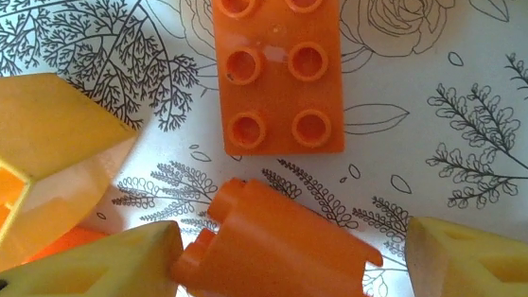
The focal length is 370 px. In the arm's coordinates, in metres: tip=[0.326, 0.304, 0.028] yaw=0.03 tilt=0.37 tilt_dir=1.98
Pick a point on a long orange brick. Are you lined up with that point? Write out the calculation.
Long orange brick: pixel (277, 29)
Spot straight below the gripper: (294, 235)
Offset right in the image ~ -0.003 m
Offset up in the image ~ 0.052 m
Image right, in the arm's axes = (cos(yaw), sin(yaw)) = (cos(0.03), sin(0.03)) = (1.000, 0.030)
Image up, in the arm's axes = (-sin(yaw), cos(yaw)) = (-0.030, 1.000)
Move = offset right * image right + offset up * image up = -0.003 * (1.000, 0.030) + 0.052 * (-0.030, 1.000) = (-0.005, 0.052) m
Goal = tip + move = (0.326, 0.304) + (-0.005, 0.052) = (0.321, 0.356) m
Length of the move = sqrt((-0.005)**2 + 0.052**2) = 0.052 m
Lined up (within 0.02 m)? 0.052 >= 0.02, so no
